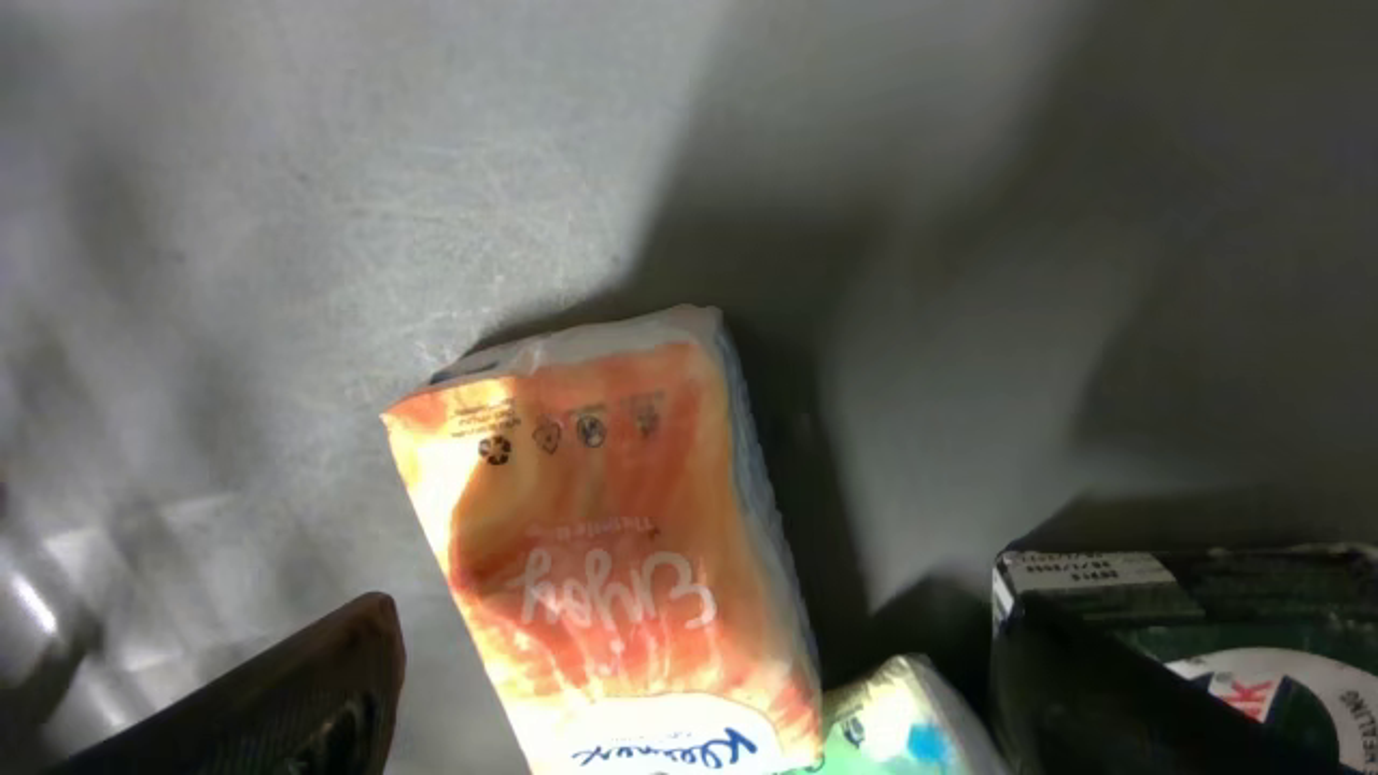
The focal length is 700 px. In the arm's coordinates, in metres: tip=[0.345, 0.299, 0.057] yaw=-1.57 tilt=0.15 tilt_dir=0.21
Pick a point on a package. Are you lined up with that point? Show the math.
Package: at (575, 453)
Where the gripper would land: (688, 608)
Offset right in the picture ≈ -0.016 m
Offset up in the picture ≈ 0.022 m
Picture right, in the arm's axes = (cos(yaw), sin(yaw)) = (cos(-1.57), sin(-1.57)) = (0.001, -1.000)
Picture up, in the arm's axes = (-sin(yaw), cos(yaw)) = (1.000, 0.001)
Move = offset right * picture right + offset up * picture up = -0.016 * (0.001, -1.000) + 0.022 * (1.000, 0.001) = (0.022, 0.016) m
New position = tip + move = (0.345, 0.299) + (0.022, 0.016) = (0.367, 0.315) m
Length of the move = sqrt(0.022^2 + 0.016^2) = 0.027 m
Lined up (within 0.02 m)? 0.027 >= 0.02, so no
